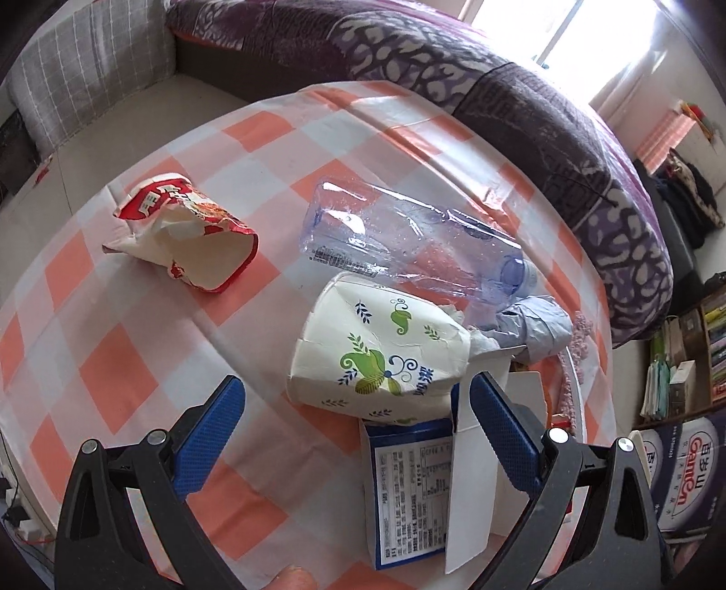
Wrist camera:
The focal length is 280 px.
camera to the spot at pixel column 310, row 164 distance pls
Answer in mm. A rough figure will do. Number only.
225
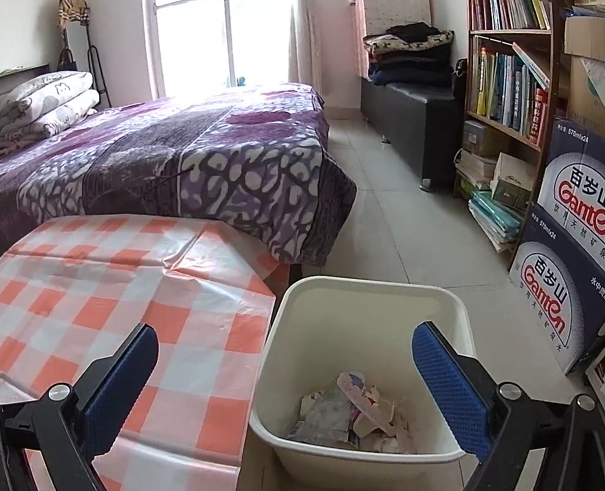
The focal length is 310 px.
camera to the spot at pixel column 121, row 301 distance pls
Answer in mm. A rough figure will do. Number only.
364
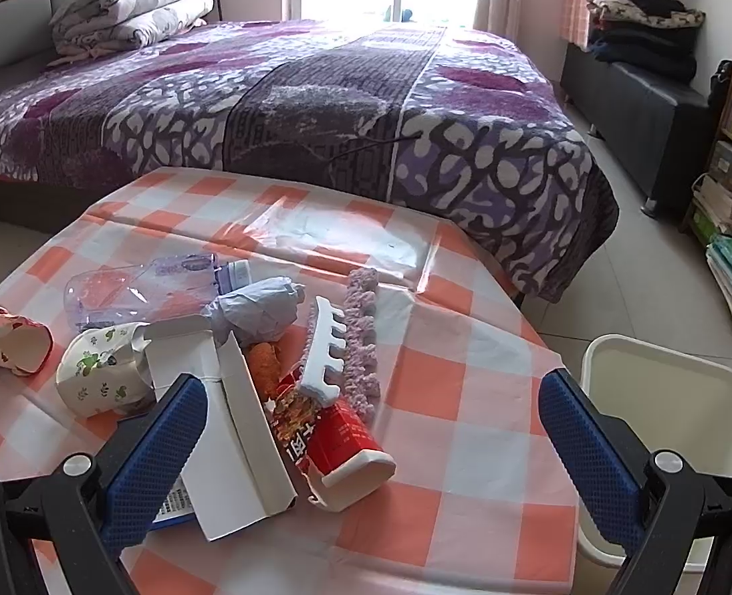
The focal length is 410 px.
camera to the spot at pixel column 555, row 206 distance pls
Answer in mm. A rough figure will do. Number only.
489
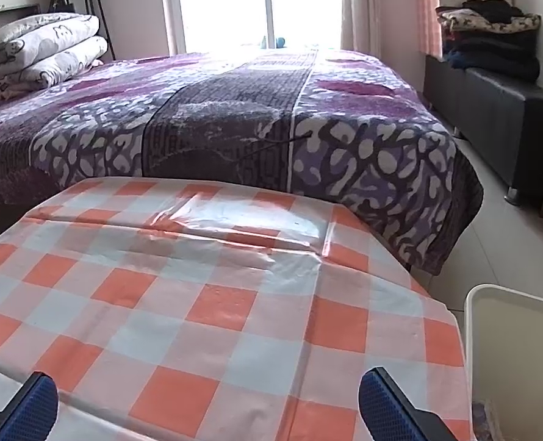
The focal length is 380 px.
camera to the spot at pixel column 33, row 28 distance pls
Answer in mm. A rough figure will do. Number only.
1404
